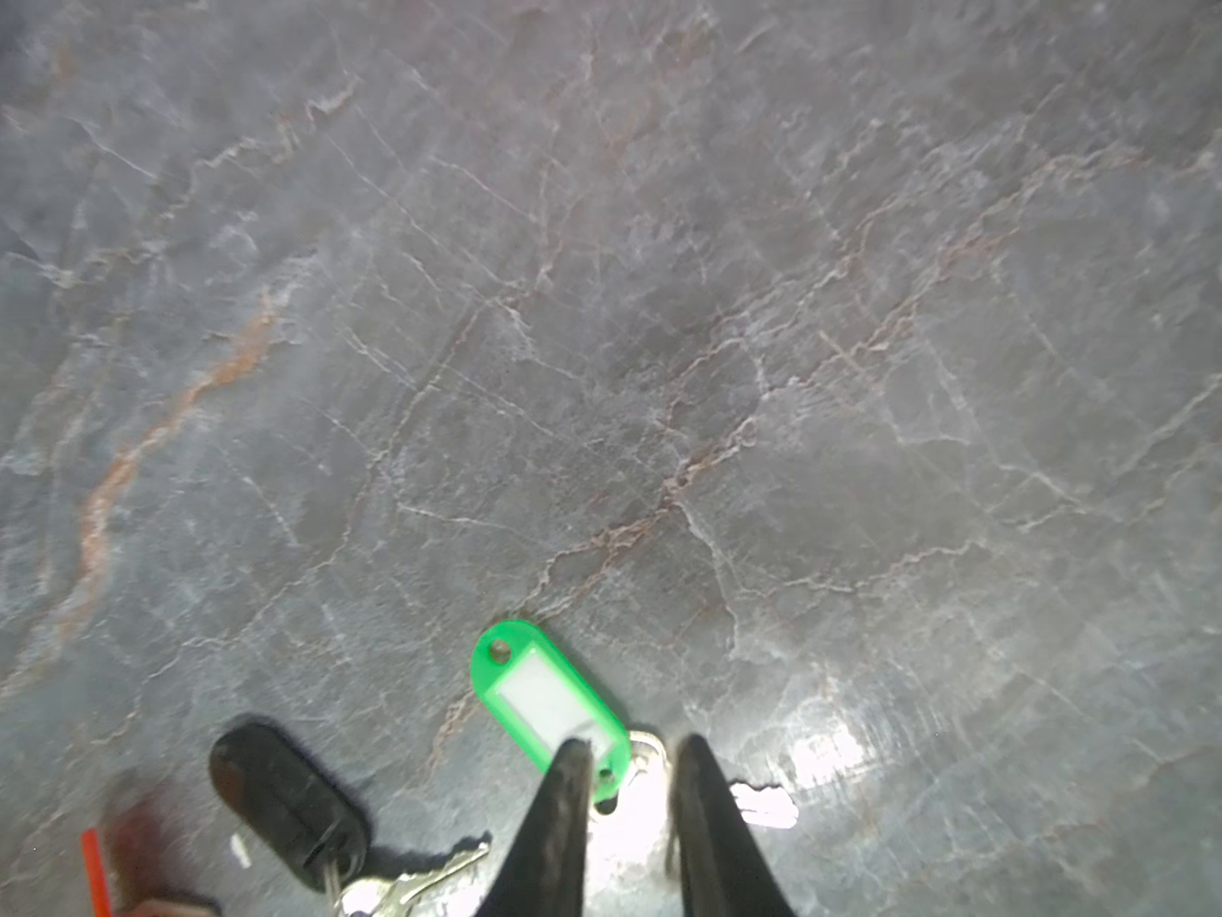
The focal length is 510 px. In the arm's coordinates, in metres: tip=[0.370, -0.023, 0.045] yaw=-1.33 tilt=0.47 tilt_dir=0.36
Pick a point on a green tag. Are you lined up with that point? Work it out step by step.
Green tag: pixel (534, 692)
Spot straight below the gripper: (645, 668)
Error right in the image ~ -0.028 m
Error up in the image ~ -0.005 m
Image right, in the arm's axes = (cos(yaw), sin(yaw)) = (cos(-1.33), sin(-1.33)) = (0.238, -0.971)
Image up, in the arm's axes = (-sin(yaw), cos(yaw)) = (0.971, 0.238)
Move = error right * image right + error up * image up = -0.028 * (0.238, -0.971) + (-0.005) * (0.971, 0.238) = (-0.012, 0.026) m
Target = tip + move = (0.370, -0.023) + (-0.012, 0.026) = (0.358, 0.003) m
Length of the move = sqrt((-0.012)**2 + 0.026**2) = 0.029 m
Lined up (within 0.02 m)? 0.029 >= 0.02, so no
